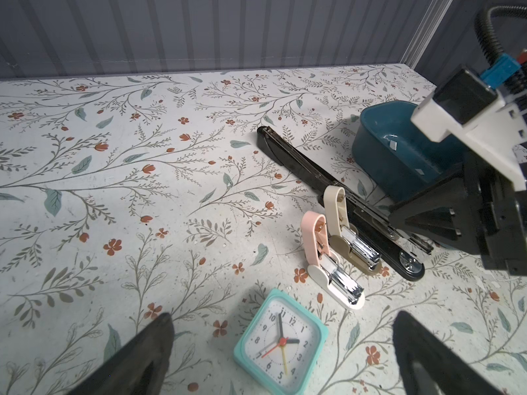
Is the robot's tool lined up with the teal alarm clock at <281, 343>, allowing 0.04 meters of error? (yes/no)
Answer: no
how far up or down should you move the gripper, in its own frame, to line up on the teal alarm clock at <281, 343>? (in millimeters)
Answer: down 97 millimeters
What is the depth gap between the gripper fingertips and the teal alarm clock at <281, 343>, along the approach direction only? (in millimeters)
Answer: 53 millimeters
